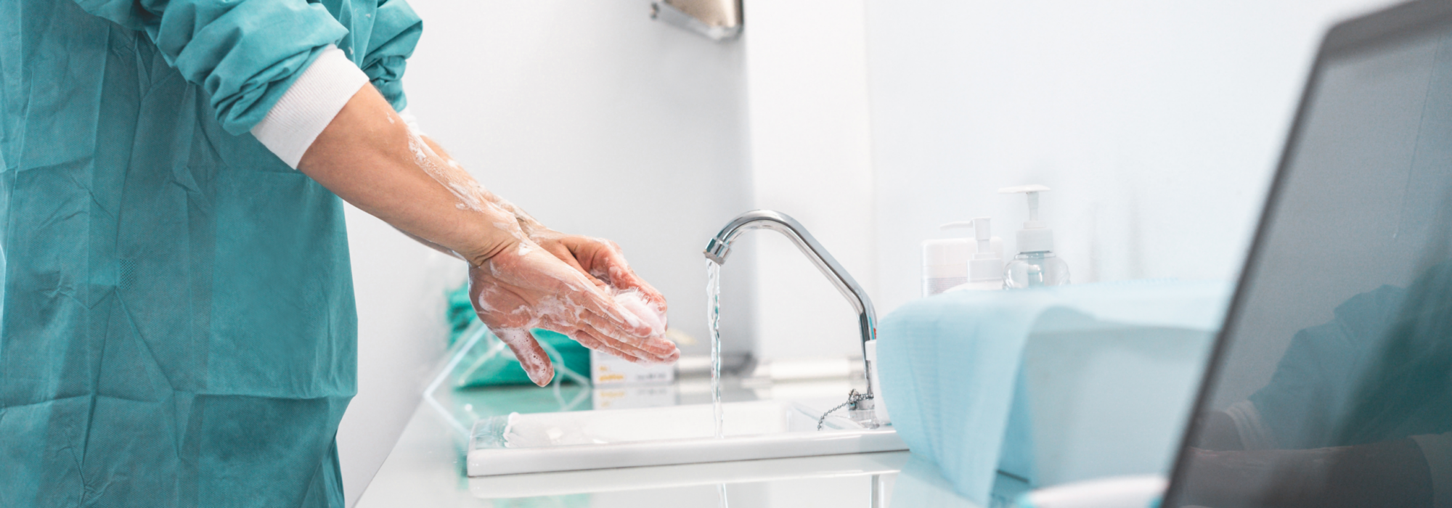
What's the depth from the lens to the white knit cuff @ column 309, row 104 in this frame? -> 30.6 inches
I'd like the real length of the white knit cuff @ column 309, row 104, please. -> 3.6 inches
